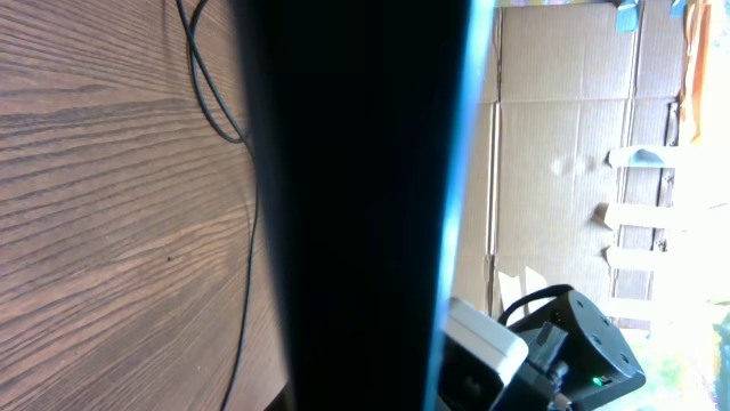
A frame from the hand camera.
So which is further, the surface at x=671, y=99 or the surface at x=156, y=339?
The surface at x=671, y=99.
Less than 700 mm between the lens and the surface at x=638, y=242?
No.
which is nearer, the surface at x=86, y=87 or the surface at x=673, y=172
The surface at x=86, y=87.
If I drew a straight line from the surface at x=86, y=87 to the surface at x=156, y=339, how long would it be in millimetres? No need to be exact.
Approx. 198 mm.
